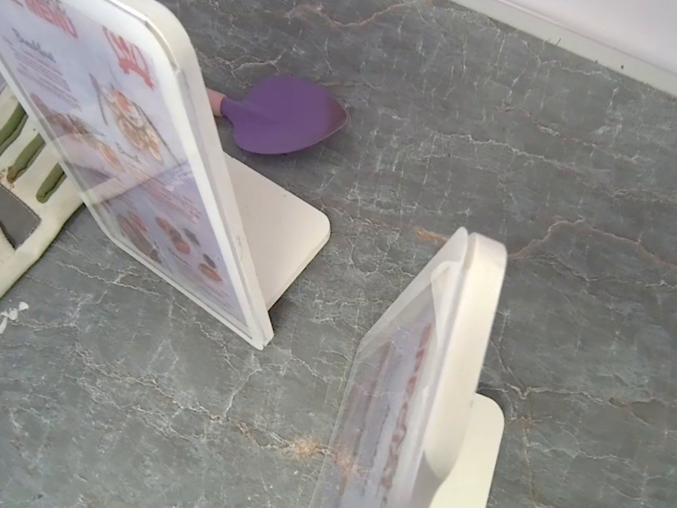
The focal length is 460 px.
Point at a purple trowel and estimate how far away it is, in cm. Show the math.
Location: (289, 114)
Endpoints: (231, 124), (341, 102)
Apparent span = sqrt((341 - 231)**2 + (124 - 102)**2) = 112 px
Actual span ~ 9.5 cm
Distance from the camera = focal length * actual span / apparent span = 460 * 9.5 / 112 = 39.0 cm
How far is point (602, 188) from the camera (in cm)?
34.8
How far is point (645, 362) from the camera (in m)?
0.31
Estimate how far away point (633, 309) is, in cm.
32.1
